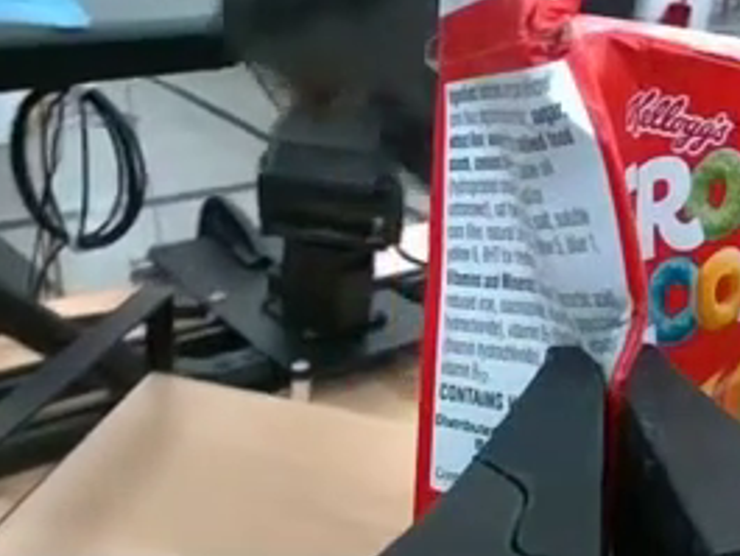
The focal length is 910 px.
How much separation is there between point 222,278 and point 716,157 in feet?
1.95

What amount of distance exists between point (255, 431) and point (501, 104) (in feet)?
0.71

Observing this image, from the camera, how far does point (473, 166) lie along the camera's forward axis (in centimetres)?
10.8

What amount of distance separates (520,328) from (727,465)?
0.04 meters

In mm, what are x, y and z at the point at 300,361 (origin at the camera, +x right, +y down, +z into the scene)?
(-43, 54, 609)

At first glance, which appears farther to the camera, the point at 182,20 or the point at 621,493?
the point at 182,20

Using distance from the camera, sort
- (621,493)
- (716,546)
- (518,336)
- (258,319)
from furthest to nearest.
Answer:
(258,319) → (518,336) → (621,493) → (716,546)

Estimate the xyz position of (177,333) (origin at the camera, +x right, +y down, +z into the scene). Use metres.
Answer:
(-0.124, 0.036, 0.626)

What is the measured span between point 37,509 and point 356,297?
0.39 metres

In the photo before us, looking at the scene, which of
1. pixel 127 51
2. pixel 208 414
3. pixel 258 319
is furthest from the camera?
pixel 127 51

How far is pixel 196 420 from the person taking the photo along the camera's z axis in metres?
0.31

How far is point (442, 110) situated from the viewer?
11.1cm

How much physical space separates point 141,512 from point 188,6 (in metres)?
0.83

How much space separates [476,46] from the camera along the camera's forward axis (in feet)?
0.35

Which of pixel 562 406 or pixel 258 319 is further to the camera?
pixel 258 319

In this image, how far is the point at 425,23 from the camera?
194 mm

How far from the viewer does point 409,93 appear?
0.20 metres

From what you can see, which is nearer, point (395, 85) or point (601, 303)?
point (601, 303)

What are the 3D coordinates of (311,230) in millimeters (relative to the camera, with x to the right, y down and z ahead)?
(-36, -32, 610)

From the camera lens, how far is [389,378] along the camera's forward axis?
634mm

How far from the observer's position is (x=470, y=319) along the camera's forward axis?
0.362ft

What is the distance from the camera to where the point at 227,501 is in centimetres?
27.1
